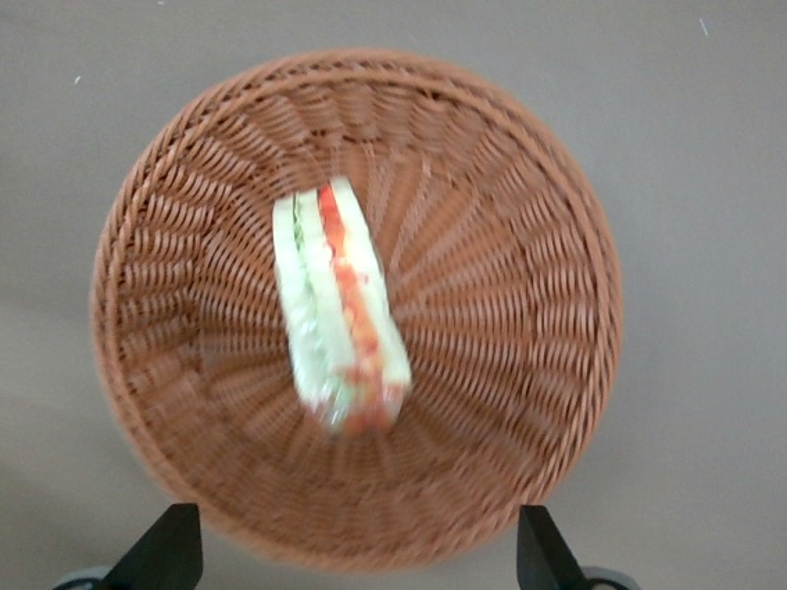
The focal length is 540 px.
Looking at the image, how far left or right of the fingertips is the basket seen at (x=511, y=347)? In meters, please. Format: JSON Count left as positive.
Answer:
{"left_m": -0.081}
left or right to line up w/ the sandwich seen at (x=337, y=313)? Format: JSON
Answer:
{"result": "left"}
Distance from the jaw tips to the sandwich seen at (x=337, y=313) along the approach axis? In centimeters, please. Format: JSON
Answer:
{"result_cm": 9.7}
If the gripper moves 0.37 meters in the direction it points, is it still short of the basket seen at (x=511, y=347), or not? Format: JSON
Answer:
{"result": false}
